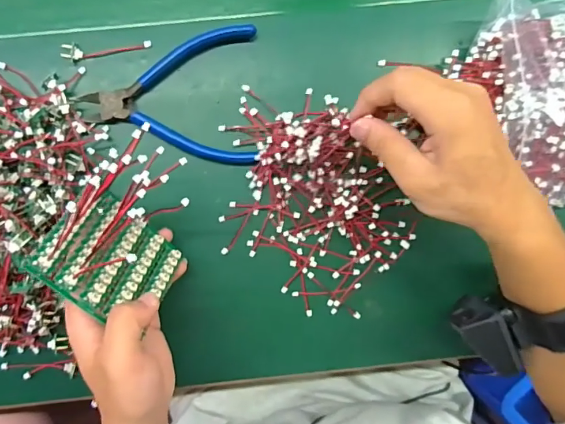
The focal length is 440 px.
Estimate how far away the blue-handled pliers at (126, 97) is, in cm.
34.6
